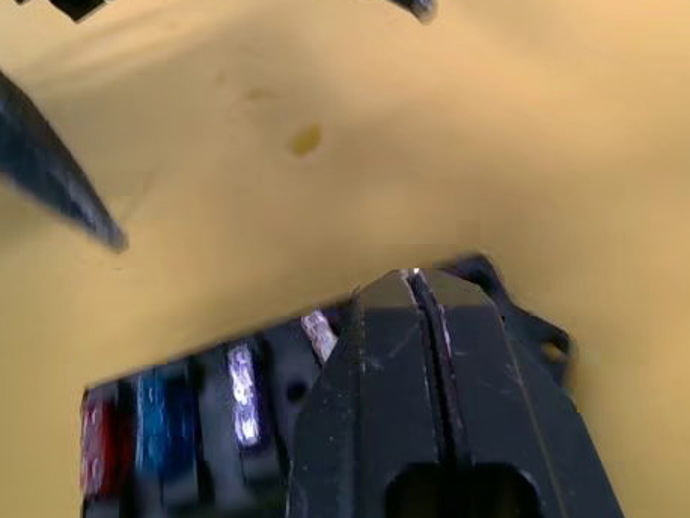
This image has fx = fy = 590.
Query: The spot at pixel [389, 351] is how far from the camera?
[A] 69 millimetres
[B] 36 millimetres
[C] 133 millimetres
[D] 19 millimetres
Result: A
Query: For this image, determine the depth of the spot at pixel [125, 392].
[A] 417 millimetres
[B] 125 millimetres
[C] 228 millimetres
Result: B
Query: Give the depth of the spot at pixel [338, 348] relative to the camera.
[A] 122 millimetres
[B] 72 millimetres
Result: B
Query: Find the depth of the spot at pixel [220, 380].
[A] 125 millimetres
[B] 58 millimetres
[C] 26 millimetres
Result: A
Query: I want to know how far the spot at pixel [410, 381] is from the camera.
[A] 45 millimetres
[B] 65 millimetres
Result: B
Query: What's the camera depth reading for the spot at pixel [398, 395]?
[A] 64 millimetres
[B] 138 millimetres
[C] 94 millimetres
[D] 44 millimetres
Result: A
